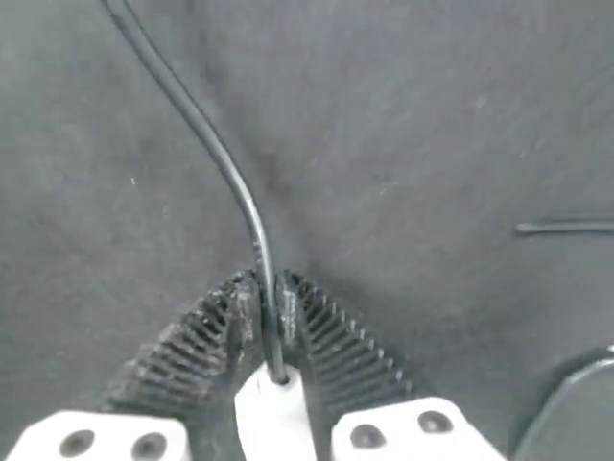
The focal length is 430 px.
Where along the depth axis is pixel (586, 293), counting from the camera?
Its depth is about 0.17m.

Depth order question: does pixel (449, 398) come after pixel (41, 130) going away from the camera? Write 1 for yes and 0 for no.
1

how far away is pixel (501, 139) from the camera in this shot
It's about 0.16m away.

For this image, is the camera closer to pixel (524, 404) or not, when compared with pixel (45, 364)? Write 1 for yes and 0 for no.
0

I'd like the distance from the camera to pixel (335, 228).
It's roughly 0.16m from the lens.

